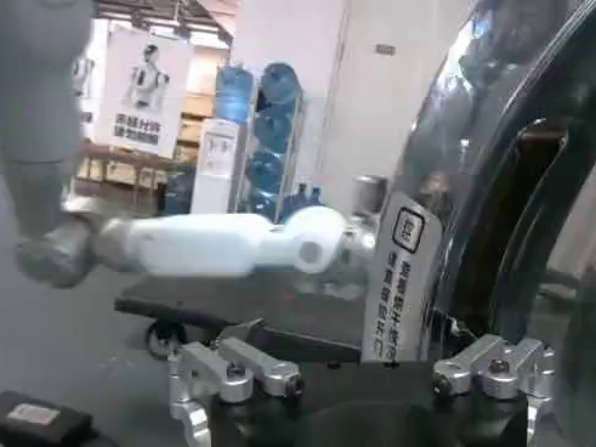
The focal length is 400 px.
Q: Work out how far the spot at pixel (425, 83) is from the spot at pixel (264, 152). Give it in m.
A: 1.359
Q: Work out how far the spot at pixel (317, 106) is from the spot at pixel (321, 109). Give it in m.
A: 0.040
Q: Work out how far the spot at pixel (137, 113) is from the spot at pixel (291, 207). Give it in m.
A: 1.318
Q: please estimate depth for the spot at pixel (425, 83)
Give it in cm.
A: 300.0
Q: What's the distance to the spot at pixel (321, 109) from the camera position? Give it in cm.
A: 311.5
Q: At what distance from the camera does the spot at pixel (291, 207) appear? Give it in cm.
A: 295.5
